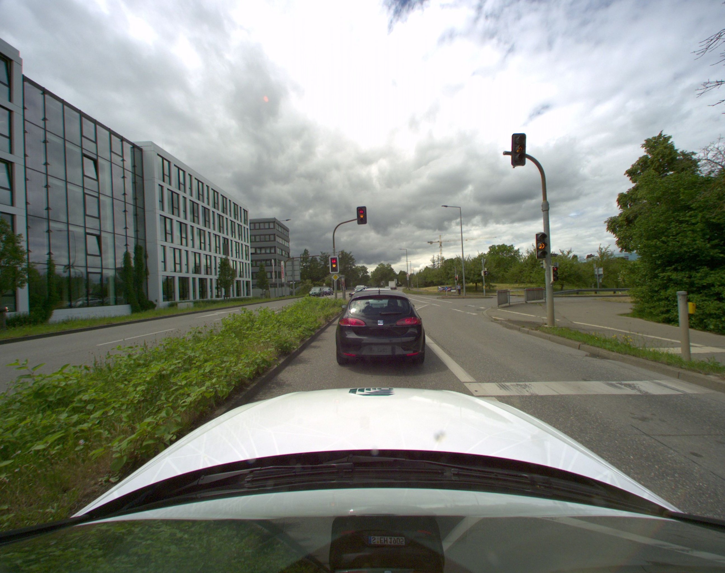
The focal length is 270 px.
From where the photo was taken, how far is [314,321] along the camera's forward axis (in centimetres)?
944

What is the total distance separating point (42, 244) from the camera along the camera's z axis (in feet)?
69.9

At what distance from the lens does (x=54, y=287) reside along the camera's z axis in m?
21.4

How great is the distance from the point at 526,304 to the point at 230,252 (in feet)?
150

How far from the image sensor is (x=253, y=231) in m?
73.3

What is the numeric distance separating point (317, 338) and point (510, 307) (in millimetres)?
12961

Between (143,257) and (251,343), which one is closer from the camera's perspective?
(251,343)

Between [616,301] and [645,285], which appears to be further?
[616,301]

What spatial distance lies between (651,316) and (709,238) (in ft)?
11.4

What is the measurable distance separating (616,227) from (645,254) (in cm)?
1260

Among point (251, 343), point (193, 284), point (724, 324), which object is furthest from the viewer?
point (193, 284)

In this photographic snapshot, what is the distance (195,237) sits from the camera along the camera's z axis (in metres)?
37.8

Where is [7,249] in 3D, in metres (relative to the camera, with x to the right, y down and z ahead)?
(-18.66, -1.79, 14.07)

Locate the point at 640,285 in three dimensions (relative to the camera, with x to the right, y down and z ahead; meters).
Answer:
(11.15, 0.03, 11.08)

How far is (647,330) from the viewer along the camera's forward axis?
27.9ft

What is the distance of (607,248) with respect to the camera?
48608 millimetres

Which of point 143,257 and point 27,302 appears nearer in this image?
point 27,302

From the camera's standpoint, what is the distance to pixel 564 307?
15.4 metres

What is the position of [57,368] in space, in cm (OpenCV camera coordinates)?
(-645, 171, 565)

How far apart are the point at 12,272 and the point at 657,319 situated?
2977 cm

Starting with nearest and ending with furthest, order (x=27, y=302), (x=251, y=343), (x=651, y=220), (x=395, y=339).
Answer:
1. (x=395, y=339)
2. (x=251, y=343)
3. (x=651, y=220)
4. (x=27, y=302)

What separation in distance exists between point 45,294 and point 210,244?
21.3 meters

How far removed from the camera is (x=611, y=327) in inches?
349
